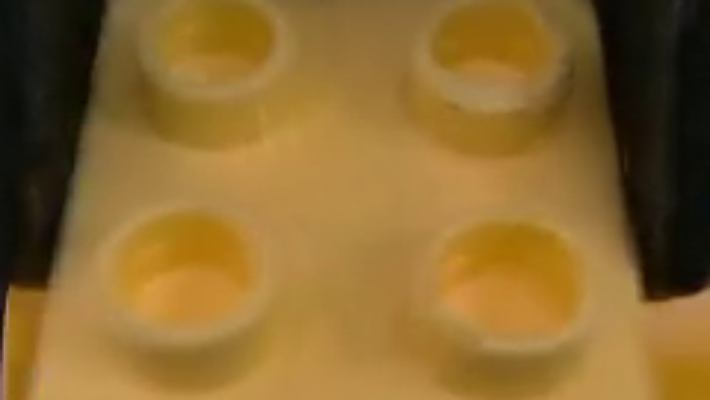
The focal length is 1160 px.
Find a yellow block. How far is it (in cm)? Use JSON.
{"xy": [341, 348], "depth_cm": 6.3}
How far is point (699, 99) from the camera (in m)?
0.06
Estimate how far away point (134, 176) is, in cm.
6.8
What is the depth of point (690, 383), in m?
0.09
